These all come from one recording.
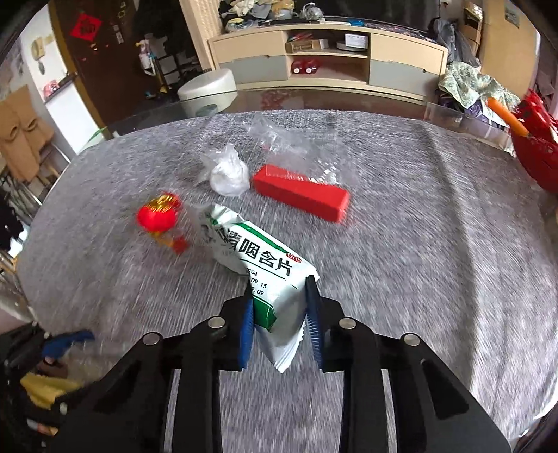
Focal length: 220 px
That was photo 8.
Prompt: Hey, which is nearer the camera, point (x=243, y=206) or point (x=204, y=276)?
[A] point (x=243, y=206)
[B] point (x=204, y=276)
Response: B

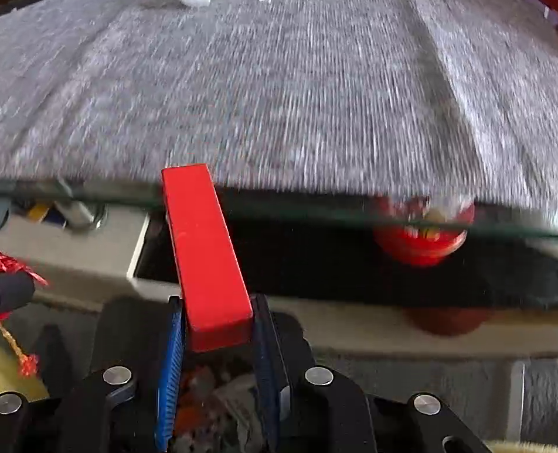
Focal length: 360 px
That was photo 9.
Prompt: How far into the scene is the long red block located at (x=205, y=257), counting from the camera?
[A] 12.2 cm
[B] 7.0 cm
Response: A

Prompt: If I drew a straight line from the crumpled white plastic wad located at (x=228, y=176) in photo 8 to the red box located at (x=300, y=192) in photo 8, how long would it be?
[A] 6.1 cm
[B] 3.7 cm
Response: A

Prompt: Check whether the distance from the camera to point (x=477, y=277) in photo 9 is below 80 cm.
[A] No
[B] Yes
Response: B

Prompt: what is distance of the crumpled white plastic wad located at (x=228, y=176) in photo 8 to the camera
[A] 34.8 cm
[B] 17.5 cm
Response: B

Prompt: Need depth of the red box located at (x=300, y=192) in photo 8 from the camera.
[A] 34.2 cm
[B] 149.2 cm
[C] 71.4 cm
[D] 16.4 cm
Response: D

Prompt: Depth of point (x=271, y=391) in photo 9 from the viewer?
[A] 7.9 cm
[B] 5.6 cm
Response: A

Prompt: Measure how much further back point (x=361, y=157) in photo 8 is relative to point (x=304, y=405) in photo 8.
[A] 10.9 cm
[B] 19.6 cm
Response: A

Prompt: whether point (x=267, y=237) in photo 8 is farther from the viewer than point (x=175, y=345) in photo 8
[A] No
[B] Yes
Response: B

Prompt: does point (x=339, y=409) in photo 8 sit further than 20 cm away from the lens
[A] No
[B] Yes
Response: A

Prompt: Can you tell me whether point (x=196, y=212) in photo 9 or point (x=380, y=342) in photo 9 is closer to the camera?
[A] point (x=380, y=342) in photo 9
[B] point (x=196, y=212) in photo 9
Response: B

